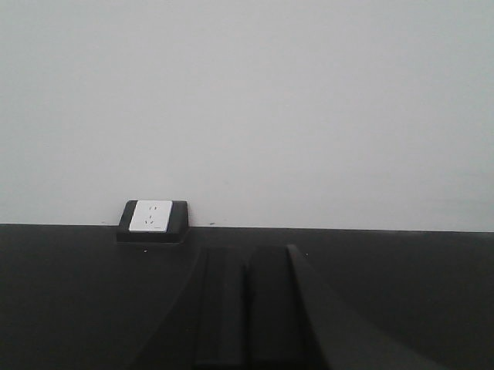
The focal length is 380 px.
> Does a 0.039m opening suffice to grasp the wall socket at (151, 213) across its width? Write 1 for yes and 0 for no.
0
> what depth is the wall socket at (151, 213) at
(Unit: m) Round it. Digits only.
0.87
